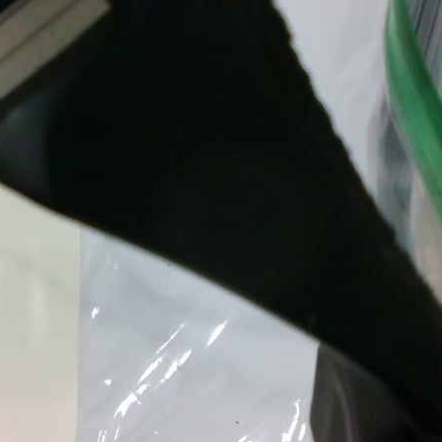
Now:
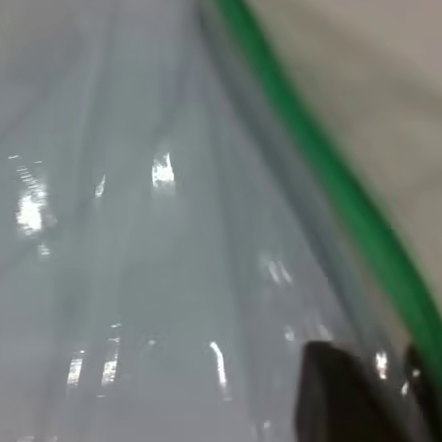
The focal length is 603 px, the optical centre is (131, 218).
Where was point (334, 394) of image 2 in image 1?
on the gripper
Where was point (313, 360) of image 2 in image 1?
on the gripper
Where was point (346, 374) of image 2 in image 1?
on the gripper
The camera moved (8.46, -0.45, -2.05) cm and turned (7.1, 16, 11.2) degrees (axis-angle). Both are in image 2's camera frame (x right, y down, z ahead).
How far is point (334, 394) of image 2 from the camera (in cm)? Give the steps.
Same point in image 1: it moves with the camera, so can't triangulate
Estimated depth ≈ 10.0 cm
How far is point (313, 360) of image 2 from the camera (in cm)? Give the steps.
Same point in image 1: it moves with the camera, so can't triangulate
Estimated depth ≈ 11.4 cm
